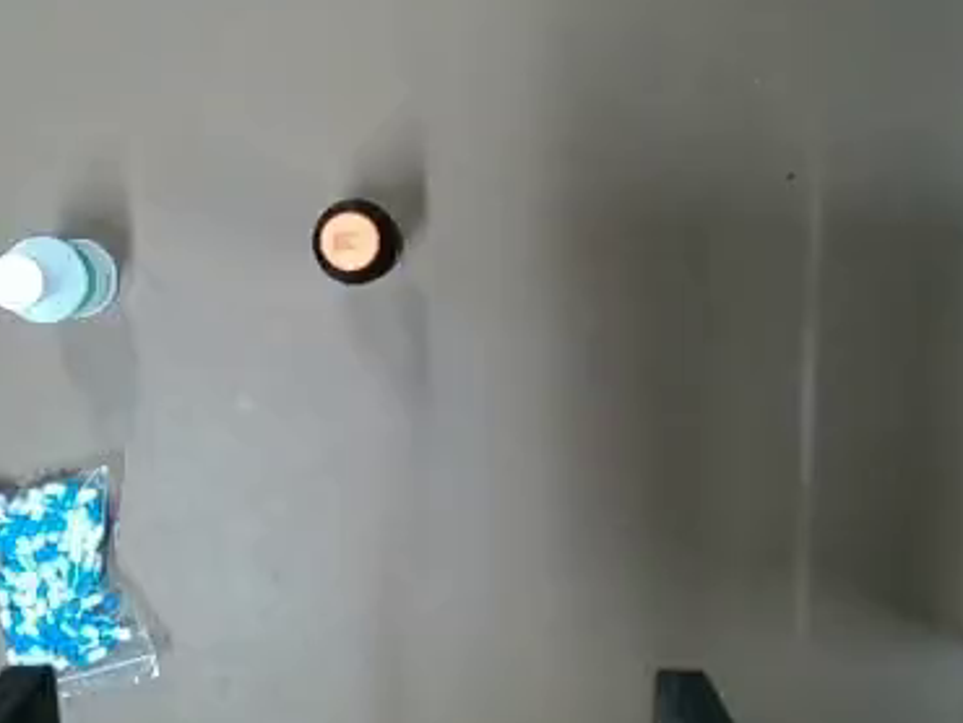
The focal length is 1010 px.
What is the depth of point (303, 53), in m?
0.59
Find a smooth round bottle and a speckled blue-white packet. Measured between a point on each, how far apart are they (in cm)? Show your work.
Smooth round bottle: pixel (53, 282), depth ≈ 52.7 cm
Speckled blue-white packet: pixel (66, 573), depth ≈ 61.6 cm
Gap in the image plane ≈ 17.3 cm
Depth gap = 61.6 - 52.7 = 8.9 cm
Straight-line distance = sqrt(gap in the image plane^2 + depth gap^2) = sqrt(17.3^2 + 8.9^2) = 19.5 cm
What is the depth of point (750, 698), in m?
0.62
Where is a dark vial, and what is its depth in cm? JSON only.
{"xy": [355, 245], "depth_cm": 51.0}
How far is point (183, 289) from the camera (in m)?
0.61
